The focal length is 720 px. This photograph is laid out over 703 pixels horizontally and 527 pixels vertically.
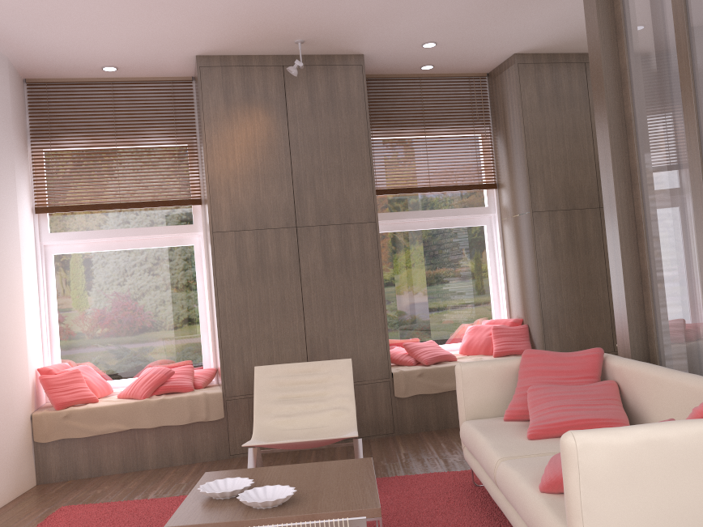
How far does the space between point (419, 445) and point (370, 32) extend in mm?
3242

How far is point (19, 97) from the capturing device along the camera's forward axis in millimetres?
5816

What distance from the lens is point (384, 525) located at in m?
3.73

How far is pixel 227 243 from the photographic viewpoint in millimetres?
5772

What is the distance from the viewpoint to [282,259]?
587 centimetres

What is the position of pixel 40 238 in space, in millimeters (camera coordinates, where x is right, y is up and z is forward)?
(-2622, 212, 6047)

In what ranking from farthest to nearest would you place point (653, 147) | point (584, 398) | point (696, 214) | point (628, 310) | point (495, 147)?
point (495, 147) > point (628, 310) > point (653, 147) > point (584, 398) > point (696, 214)

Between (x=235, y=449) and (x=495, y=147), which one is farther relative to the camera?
(x=495, y=147)

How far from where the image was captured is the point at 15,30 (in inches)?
196

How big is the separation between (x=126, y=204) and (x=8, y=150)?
42.2 inches

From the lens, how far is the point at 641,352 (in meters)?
4.22

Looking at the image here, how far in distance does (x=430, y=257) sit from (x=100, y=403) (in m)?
3.23

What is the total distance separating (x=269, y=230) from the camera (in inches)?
231

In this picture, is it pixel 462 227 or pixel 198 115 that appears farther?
pixel 462 227

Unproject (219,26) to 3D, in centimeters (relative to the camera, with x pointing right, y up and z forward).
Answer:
(-96, 173, 522)

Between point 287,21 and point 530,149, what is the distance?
2.51 meters

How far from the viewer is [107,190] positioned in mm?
6137

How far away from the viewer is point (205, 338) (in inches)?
251

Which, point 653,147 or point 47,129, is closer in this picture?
point 653,147

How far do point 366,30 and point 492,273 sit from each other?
2.73 metres

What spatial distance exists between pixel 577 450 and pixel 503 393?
211 cm

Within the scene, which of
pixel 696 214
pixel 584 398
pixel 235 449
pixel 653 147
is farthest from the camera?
pixel 235 449

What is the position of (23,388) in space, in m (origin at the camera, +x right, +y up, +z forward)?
(-2.41, -0.92, 5.28)
